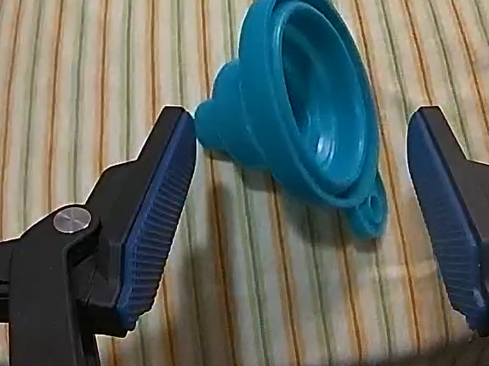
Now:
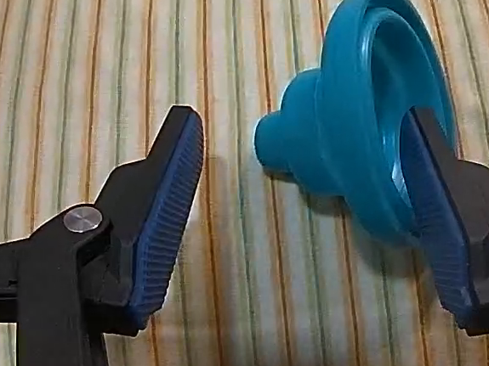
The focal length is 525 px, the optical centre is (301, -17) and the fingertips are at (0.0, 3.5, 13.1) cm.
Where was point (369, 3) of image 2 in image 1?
out of view
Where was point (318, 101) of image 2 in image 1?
[241, 85]
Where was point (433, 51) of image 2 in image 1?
[352, 43]
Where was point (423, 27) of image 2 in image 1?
[341, 21]
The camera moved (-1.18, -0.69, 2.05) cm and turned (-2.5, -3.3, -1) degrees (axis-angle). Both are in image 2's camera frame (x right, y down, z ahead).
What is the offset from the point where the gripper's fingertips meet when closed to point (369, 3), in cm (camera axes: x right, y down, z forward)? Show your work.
Match in image 1: out of view, so can't triangulate
Depth by eye: about 11.4 cm
Right of the camera = (x - centre x) * depth / focal length = (369 - 301) * 11.4 / 525 = 1.5 cm
Down from the camera = (y - centre y) * depth / focal length = (3 - (-17)) * 11.4 / 525 = 0.4 cm
From the fingertips = (right, down, depth) - fingertips = (1.5, 0.4, 11.4) - (0.0, 3.5, 13.1) = (1.5, -3.1, -1.7) cm
Would closing now pinch that exact spot? no
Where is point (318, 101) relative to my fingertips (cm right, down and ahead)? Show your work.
Match in image 1: (241, 85)
Lens distortion: small
With the camera's turn undone = (241, 85) rotated by (2.5, 3.3, 1) degrees = (270, 60)
Shift in x = 270 - 318 = -48 px
Pixels from centre = 270 - 301 = -31 px
Depth = (focal length * move right - pixels from centre * move ahead) / shift = (525 * (-1.18) - (-31) * 2.05) / (-48) = (-619.5 - (-63.55)) / (-48) = -555.95 / (-48) = 11.6 cm
Right of the camera = (x - centre x) * depth / focal length = (318 - 301) * 11.6 / 525 = 0.4 cm
Down from the camera = (y - centre y) * depth / focal length = (101 - (-17)) * 11.6 / 525 = 2.6 cm
From the fingertips = (right, down, depth) - fingertips = (0.4, 2.6, 11.6) - (0.0, 3.5, 13.1) = (0.4, -0.9, -1.5) cm
Would closing now pinch that exact spot? maybe
